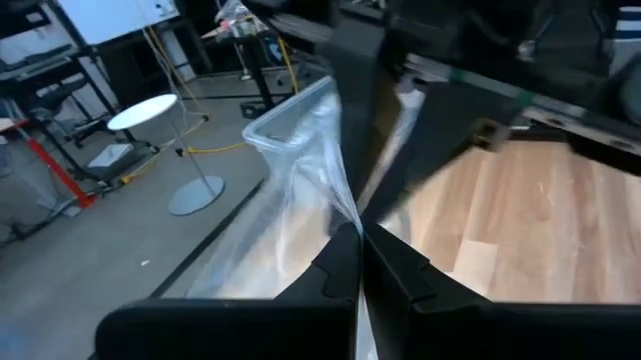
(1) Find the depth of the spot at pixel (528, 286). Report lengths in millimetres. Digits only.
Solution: 326
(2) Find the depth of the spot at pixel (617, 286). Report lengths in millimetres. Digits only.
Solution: 303
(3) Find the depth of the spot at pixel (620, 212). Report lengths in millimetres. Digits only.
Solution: 365
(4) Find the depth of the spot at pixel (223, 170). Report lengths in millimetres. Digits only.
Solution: 2457
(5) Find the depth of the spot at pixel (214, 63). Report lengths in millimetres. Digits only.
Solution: 4679
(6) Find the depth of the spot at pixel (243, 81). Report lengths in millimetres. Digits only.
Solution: 4268
